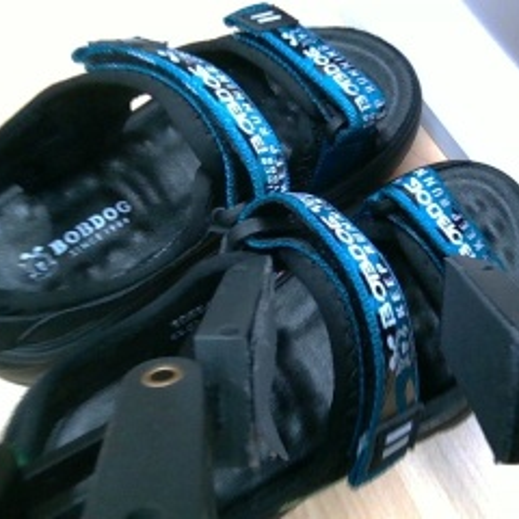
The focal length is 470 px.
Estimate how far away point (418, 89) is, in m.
0.189
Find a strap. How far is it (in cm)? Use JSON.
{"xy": [206, 87], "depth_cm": 13.7}
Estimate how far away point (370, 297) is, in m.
0.095
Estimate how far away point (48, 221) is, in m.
0.149
